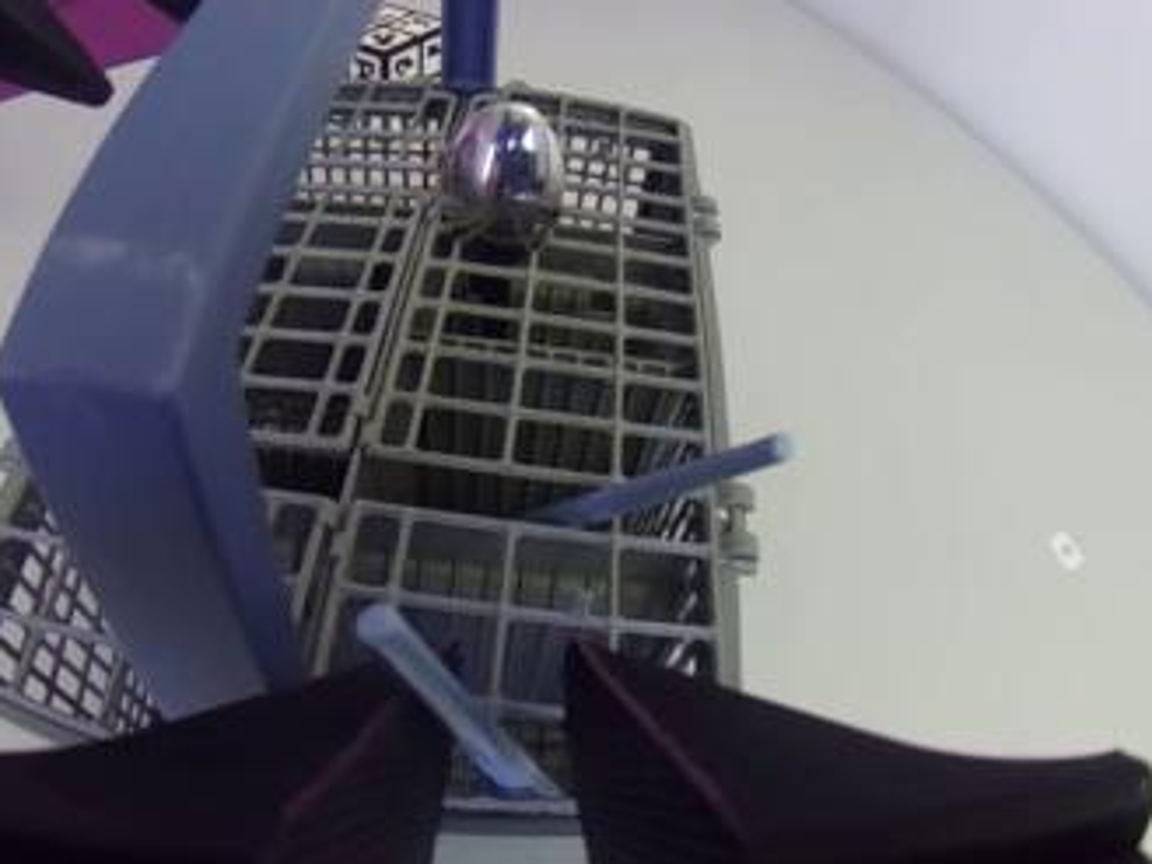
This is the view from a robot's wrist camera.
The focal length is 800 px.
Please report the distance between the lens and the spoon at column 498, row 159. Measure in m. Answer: 0.18 m
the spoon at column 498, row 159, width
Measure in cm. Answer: 3 cm
